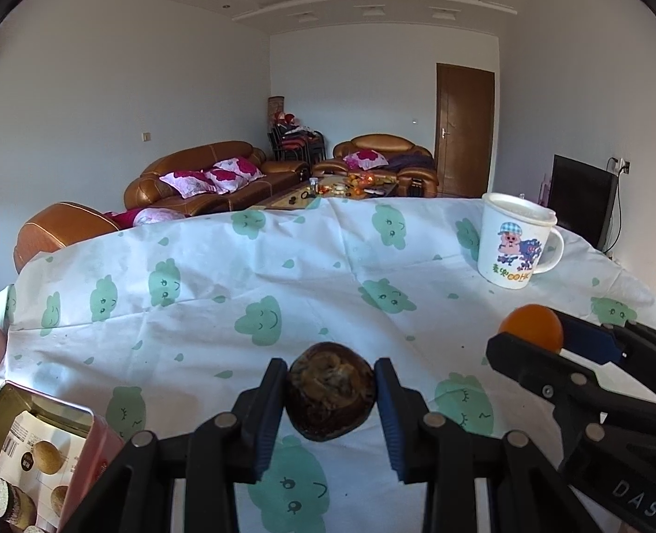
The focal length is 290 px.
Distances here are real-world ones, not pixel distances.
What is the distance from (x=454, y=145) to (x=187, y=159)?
3589mm

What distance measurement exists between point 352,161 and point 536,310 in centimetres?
356.7

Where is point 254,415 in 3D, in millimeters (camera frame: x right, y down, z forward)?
(-23, 45, 77)

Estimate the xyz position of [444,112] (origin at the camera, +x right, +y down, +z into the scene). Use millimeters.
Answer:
(1699, -2340, 3544)

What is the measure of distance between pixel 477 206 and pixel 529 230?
16.4 centimetres

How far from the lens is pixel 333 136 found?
4.141m

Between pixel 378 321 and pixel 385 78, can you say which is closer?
pixel 378 321

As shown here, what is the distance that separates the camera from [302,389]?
0.325 feet

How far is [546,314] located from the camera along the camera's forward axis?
0.107 m

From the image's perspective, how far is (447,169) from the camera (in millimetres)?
3908

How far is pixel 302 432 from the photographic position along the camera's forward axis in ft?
0.315

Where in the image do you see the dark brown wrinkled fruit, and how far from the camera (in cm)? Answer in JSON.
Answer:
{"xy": [331, 398], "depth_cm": 9.6}

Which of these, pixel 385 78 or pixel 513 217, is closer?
pixel 513 217

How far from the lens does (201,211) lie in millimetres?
1944

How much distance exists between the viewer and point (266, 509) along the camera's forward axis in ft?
0.348

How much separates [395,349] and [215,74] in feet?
12.992

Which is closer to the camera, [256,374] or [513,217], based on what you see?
[256,374]

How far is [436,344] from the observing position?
216 mm

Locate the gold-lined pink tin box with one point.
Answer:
(36, 423)
